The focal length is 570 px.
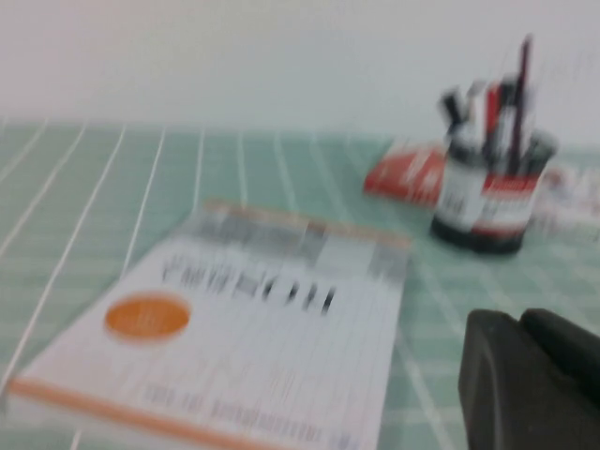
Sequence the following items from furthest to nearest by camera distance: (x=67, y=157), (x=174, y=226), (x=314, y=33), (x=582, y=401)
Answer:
(x=314, y=33)
(x=67, y=157)
(x=174, y=226)
(x=582, y=401)

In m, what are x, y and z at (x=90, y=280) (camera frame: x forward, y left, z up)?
(0.426, 0.152, -0.036)

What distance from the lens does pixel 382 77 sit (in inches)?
30.12

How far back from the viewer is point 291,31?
2.383 feet

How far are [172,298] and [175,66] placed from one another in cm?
44.3

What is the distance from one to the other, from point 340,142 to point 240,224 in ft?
1.07

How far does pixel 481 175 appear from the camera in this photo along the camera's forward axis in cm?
48.2

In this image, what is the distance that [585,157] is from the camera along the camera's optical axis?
79.4cm

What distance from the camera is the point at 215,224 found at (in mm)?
486

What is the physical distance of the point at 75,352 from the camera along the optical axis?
32.6 centimetres

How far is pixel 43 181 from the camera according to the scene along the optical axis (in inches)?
22.80

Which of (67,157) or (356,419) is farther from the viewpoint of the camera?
(67,157)

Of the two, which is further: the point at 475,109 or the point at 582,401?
the point at 475,109

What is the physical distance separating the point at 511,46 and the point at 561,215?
0.932 feet

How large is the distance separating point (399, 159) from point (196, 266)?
1.166 ft

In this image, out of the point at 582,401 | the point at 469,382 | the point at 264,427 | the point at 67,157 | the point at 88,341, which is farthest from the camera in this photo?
the point at 67,157

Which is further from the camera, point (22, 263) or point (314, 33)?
point (314, 33)

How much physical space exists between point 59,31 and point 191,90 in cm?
17.0

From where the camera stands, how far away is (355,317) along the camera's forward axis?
38.1 cm

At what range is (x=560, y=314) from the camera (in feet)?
1.44

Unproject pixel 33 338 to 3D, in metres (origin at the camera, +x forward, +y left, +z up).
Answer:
(0.363, 0.165, -0.067)

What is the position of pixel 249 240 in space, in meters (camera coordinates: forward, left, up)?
(0.465, 0.036, -0.007)

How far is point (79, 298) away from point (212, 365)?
135 mm
